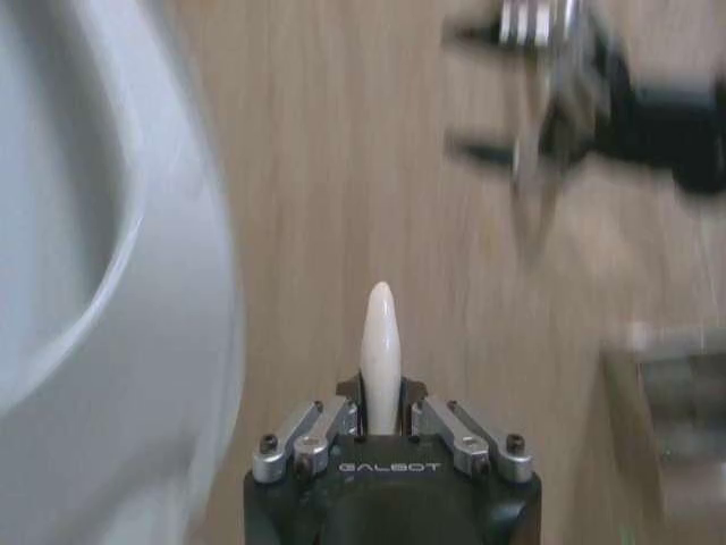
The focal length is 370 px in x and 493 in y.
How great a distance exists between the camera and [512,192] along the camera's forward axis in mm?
497

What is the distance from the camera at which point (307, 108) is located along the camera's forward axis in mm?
593

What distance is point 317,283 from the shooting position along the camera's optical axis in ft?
1.791

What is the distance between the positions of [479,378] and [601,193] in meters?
0.240

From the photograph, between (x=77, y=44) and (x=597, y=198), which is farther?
(x=597, y=198)

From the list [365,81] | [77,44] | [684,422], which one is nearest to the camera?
[77,44]

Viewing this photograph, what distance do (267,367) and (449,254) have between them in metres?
0.292

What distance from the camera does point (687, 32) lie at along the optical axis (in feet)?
1.550

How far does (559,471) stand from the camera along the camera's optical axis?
1.429 ft

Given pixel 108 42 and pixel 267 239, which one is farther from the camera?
pixel 267 239

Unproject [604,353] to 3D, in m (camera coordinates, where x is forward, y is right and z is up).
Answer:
(0.441, 0.297, -0.068)

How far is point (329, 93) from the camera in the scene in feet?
1.927

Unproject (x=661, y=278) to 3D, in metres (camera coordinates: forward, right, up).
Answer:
(0.437, 0.366, 0.000)

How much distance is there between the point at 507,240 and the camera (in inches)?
19.22

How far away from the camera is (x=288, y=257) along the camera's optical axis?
1.849ft

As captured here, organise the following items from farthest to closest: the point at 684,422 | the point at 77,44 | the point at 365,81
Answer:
the point at 365,81, the point at 684,422, the point at 77,44

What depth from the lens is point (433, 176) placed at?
526 mm

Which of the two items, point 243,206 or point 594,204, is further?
point 243,206

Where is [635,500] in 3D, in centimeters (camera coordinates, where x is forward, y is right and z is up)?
(41.2, 31.5, -18.9)

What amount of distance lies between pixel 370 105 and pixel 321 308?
246 millimetres

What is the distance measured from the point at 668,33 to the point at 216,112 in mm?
680

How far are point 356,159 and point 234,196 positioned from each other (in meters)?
0.209

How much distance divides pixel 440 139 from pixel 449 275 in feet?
0.499
